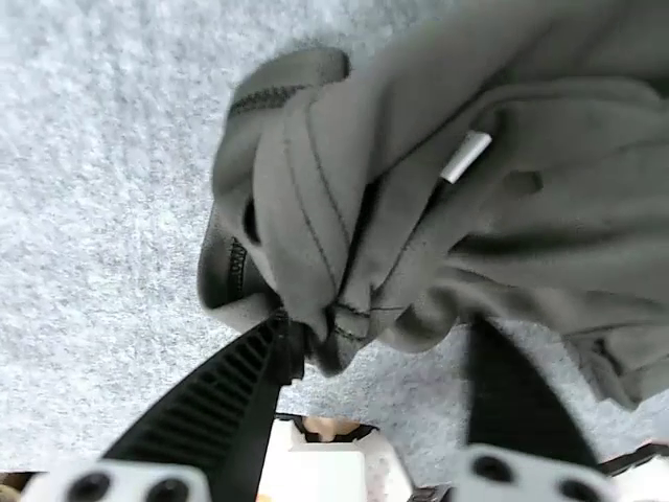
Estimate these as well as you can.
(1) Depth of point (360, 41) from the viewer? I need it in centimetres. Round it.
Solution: 14 centimetres
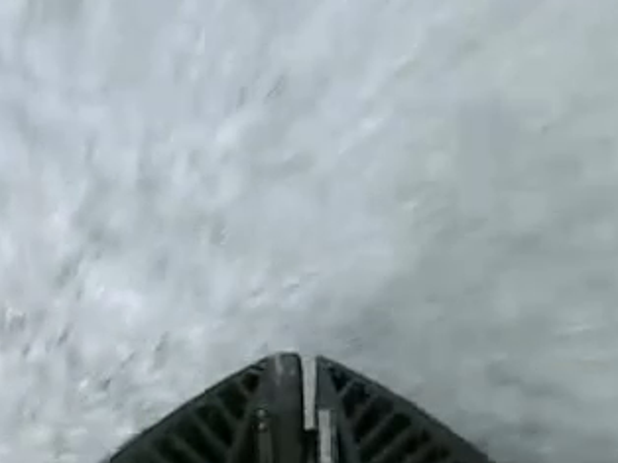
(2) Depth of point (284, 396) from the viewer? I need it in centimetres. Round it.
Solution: 13 centimetres
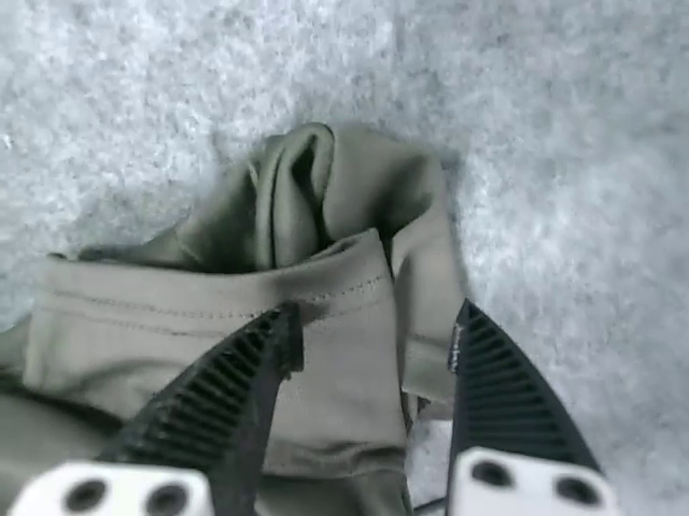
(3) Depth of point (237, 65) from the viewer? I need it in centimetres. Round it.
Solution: 13 centimetres
